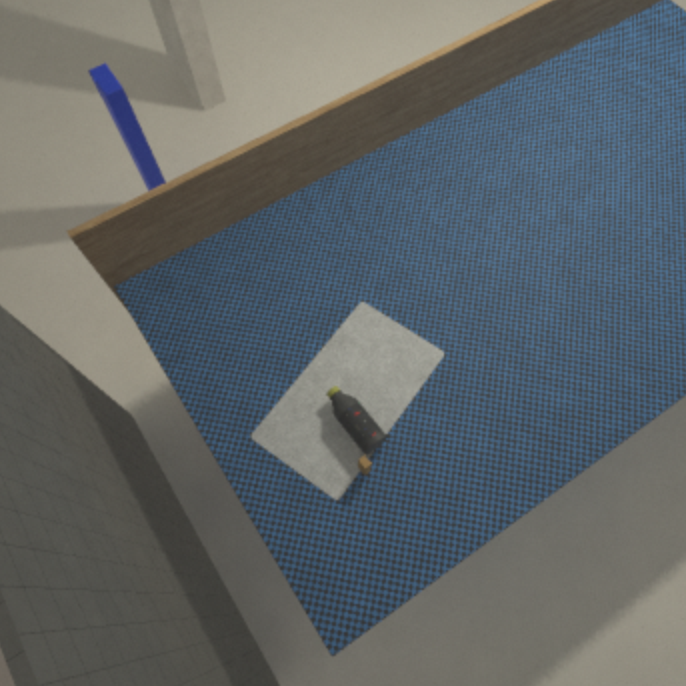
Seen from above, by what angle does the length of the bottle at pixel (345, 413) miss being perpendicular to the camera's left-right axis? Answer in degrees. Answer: 34
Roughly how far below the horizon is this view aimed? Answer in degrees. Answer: 63
